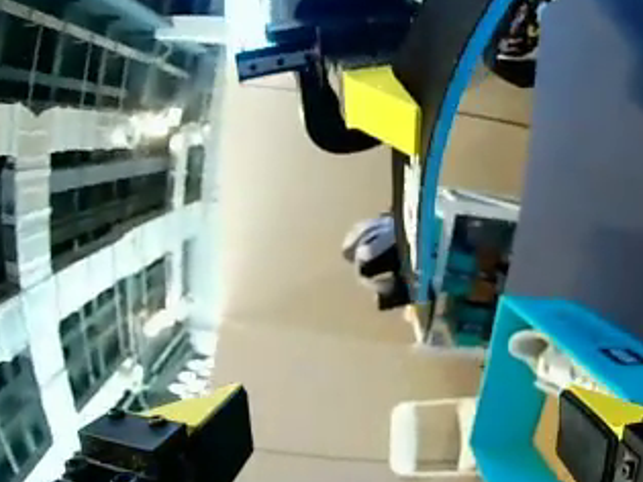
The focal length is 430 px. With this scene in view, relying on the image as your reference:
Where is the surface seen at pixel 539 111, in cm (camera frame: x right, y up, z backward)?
(48.0, 29.4, -84.8)

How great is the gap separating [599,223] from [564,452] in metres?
0.638

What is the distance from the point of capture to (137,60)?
229.19 inches

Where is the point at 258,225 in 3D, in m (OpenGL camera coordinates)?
(-0.377, 0.088, -2.549)

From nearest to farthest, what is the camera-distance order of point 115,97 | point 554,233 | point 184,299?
point 554,233, point 115,97, point 184,299

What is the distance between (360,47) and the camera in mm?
213

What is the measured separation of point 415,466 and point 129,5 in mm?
5940

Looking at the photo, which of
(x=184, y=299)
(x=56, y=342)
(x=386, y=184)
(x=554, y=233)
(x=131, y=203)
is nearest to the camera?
(x=554, y=233)

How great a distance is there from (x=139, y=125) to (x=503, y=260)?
19.201 feet

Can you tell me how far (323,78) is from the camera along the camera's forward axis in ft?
0.777

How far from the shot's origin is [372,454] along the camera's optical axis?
2.300 metres

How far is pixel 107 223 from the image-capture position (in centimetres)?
599.3

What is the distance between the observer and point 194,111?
6.574 meters

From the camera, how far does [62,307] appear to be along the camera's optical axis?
494.1 cm

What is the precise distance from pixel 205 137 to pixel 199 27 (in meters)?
1.775

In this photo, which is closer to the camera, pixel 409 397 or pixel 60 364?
pixel 409 397

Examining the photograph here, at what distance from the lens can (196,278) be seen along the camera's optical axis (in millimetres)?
7026

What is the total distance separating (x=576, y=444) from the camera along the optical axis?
81 mm

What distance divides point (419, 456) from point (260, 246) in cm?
154.8

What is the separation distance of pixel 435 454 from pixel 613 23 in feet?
7.768

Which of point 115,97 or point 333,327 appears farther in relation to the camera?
point 115,97

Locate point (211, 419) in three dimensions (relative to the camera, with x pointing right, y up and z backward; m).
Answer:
(-0.027, -0.041, -0.092)

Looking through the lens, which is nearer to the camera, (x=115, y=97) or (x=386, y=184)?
(x=386, y=184)
